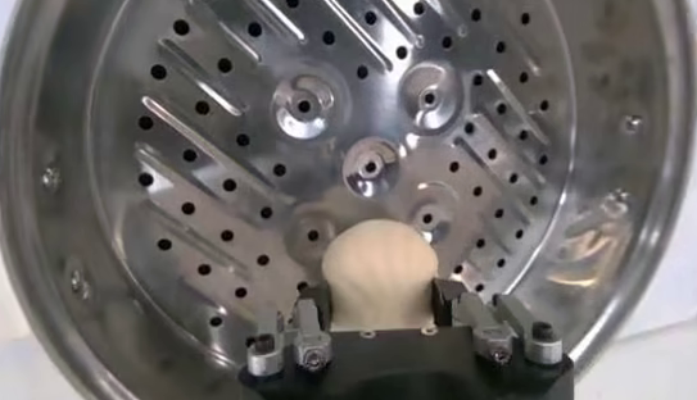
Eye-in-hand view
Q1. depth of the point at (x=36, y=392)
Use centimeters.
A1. 38.9

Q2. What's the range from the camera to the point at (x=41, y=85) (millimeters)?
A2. 138

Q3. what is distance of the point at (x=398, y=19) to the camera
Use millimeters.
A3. 223

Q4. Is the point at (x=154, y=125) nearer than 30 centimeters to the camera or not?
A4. yes

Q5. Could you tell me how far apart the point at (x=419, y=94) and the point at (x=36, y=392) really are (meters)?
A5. 0.425

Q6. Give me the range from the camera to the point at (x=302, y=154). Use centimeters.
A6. 23.2

